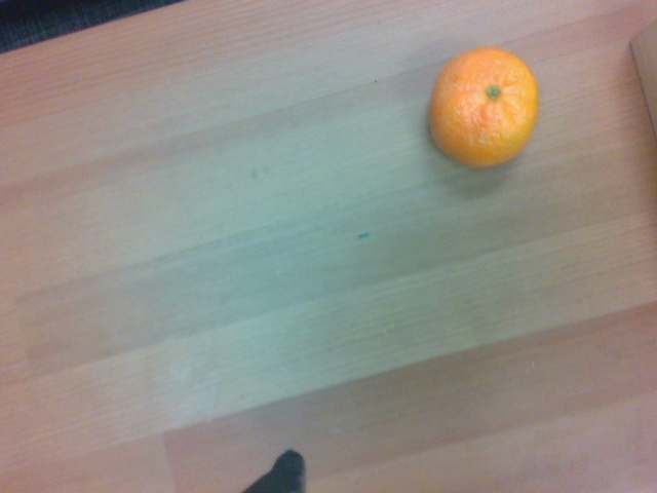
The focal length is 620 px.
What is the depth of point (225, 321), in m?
0.328
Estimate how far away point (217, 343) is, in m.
0.328
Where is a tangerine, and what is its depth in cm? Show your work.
Pixel: (484, 108)
Edge pixels: (468, 165), (502, 49)
Span in the image = sqrt((502 - 468)^2 + (165 - 49)^2) = 121 px
Real span ≈ 5.5 cm
Distance from the camera = focal length * real span / span in the image = 620 * 5.5 / 121 = 28.2 cm
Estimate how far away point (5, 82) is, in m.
0.338
